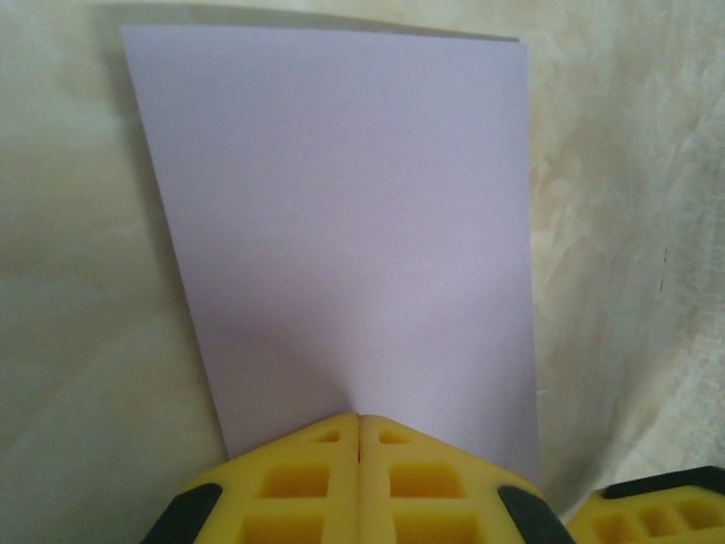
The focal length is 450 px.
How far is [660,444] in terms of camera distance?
0.24 metres

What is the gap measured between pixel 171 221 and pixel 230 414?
34 millimetres

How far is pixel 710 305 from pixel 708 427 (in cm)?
9.8

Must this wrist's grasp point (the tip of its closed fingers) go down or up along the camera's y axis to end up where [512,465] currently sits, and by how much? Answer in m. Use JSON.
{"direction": "down", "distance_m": 0.025}

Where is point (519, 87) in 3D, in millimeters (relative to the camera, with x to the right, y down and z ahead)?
(43, -49, 115)

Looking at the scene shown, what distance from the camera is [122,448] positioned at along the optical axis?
6.6 cm

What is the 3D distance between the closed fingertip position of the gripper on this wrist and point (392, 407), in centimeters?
1.1

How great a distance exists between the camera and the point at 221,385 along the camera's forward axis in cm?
7.4

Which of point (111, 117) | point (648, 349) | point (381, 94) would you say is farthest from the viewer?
point (648, 349)

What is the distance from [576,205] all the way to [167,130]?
0.13 meters

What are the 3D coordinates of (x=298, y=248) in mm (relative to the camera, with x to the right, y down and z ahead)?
(-10, -5, 80)

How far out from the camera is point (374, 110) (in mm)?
87

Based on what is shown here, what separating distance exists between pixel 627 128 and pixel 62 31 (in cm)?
17.3

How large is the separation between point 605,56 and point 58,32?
15.3 centimetres

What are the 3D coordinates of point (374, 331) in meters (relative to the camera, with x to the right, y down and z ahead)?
(0.004, 0.012, 0.094)

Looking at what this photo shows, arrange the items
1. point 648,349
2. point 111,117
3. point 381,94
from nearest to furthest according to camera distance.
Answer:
point 111,117, point 381,94, point 648,349

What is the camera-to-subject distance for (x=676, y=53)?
18.1cm

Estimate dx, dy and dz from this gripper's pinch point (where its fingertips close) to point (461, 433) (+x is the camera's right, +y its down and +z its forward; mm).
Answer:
(28, 8, 26)

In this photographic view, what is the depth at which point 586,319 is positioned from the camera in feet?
0.52

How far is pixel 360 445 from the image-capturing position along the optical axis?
0.08m

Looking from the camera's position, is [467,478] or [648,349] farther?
[648,349]

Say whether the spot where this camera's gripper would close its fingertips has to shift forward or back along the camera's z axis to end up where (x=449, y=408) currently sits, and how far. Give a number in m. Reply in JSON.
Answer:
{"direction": "forward", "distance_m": 0.020}

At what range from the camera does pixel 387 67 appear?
0.288 ft

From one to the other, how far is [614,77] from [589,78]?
18 mm

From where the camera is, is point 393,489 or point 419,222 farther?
point 419,222

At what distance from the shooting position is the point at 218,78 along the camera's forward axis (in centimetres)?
6.7

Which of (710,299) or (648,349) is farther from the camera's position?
(710,299)
